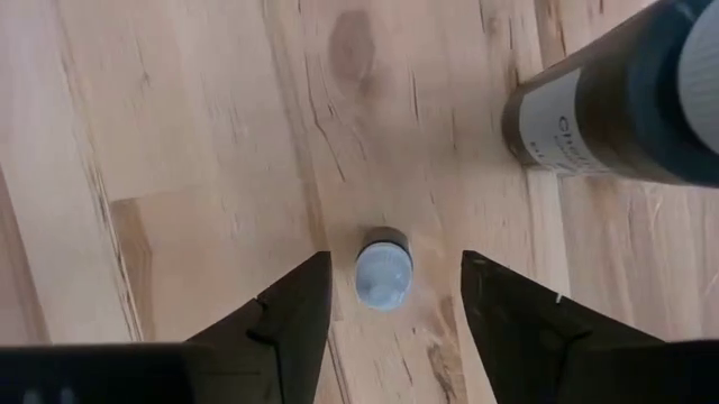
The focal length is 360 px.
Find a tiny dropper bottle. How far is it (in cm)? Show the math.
Location: (383, 276)
Edges: (356, 267), (411, 270)
Size in pixels = sqrt((411 - 356)^2 + (270 - 267)^2) = 55 px
Physical size: about 1.6 cm
Depth = focal length * physical size / size in pixels = 360 * 1.6 / 55 = 10.5 cm
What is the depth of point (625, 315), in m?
0.134
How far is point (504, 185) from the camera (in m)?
0.134
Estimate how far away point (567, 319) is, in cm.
6.4
